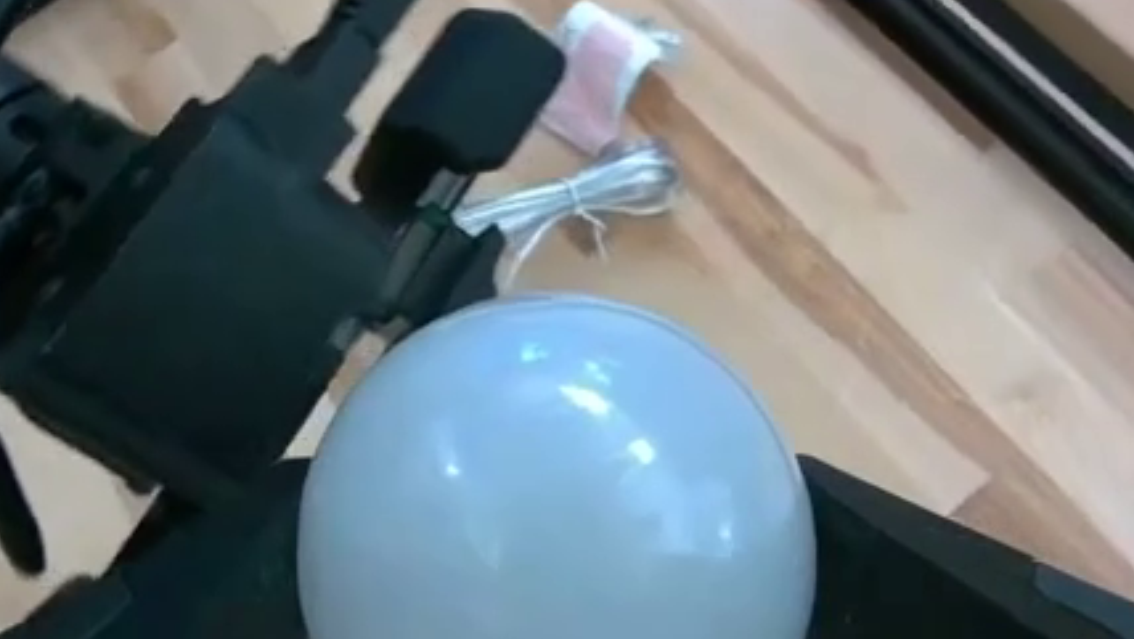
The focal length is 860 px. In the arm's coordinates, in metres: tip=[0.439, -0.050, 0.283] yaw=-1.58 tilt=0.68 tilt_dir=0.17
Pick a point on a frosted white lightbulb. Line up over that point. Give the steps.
Frosted white lightbulb: pixel (552, 547)
Spot straight below the gripper: (575, 503)
Gap right in the image ≈ -0.001 m
Gap up in the image ≈ -0.008 m
Image right, in the arm's axes = (cos(yaw), sin(yaw)) = (cos(-1.58), sin(-1.58)) = (-0.009, -1.000)
Image up, in the arm's axes = (-sin(yaw), cos(yaw)) = (1.000, -0.009)
Move = gap right × image right + gap up × image up = -0.001 × (-0.009, -1.000) + (-0.008) × (1.000, -0.009) = (-0.008, 0.001) m
New position = tip + move = (0.439, -0.050) + (-0.008, 0.001) = (0.431, -0.049) m
Length of the move = √((-0.008)² + 0.001²) = 0.008 m
Lined up before the move (within 0.02 m)? 0.008 < 0.02, so yes
